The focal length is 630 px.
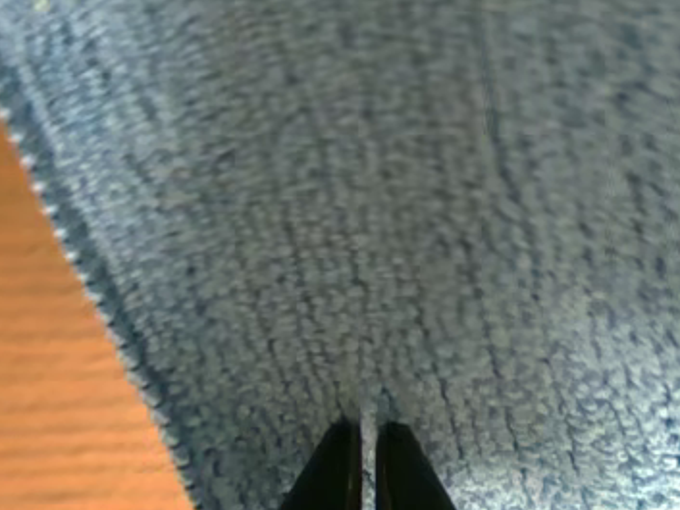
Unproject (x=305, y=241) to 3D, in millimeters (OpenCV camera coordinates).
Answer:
(-5, -2, 84)

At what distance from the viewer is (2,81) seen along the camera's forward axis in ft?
0.26

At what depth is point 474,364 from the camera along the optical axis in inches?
3.46

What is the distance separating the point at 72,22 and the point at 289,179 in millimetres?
33

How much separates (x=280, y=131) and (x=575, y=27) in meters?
0.04

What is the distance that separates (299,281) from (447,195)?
0.02m

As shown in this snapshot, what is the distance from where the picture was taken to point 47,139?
0.08 meters

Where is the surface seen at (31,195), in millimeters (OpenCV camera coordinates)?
(-42, -8, 86)

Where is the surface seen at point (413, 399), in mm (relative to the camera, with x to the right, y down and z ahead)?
(11, 21, 91)

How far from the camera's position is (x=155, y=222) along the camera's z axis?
3.34 inches

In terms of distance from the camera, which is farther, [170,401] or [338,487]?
[170,401]

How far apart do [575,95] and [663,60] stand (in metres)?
0.01

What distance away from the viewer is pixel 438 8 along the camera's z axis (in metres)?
0.07

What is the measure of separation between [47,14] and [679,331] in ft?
0.30

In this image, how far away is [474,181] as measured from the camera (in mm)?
79

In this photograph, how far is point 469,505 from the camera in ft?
0.32

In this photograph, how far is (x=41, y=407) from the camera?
99 millimetres

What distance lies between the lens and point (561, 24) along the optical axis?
7.1 centimetres

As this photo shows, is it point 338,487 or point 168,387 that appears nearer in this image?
point 338,487

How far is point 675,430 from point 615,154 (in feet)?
0.14

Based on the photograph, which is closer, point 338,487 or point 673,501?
point 338,487
